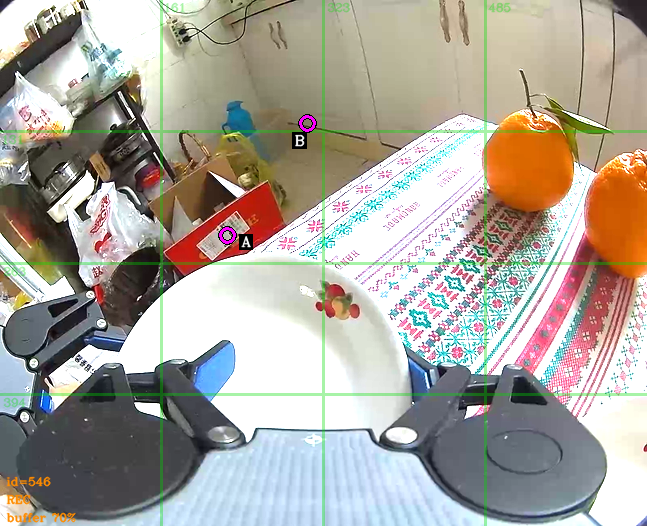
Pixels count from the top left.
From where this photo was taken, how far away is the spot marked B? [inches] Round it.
56 inches.
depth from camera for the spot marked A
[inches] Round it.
29 inches.
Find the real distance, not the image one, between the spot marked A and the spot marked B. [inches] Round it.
40 inches.
